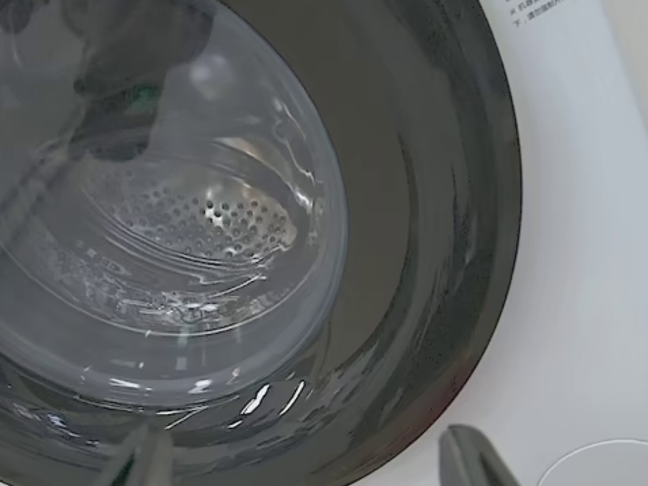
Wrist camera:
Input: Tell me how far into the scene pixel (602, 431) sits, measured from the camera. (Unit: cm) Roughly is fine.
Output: roughly 55 centimeters
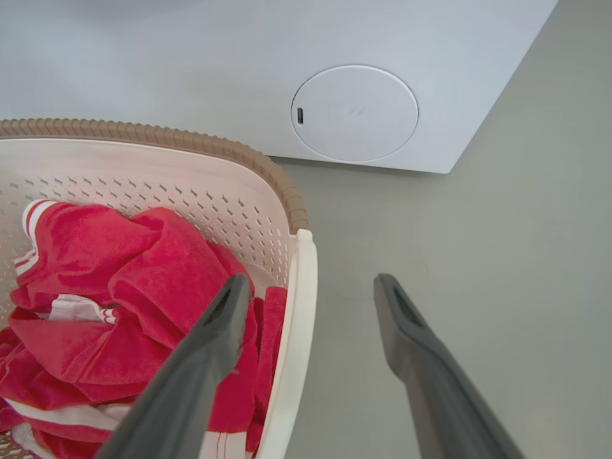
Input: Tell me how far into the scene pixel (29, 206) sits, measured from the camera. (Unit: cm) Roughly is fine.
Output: roughly 25 centimeters
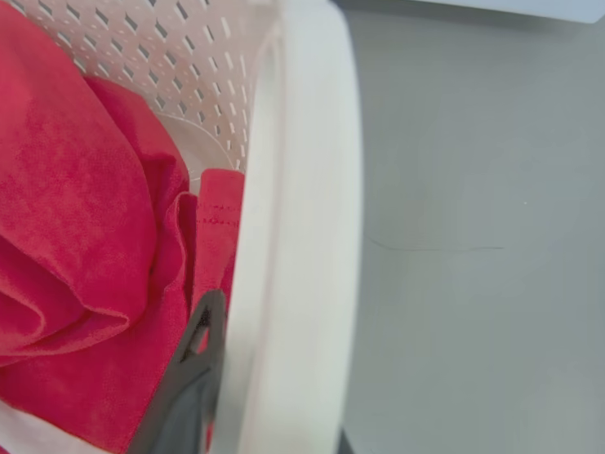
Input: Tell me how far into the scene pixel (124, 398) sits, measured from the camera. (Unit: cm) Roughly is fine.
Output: roughly 13 centimeters
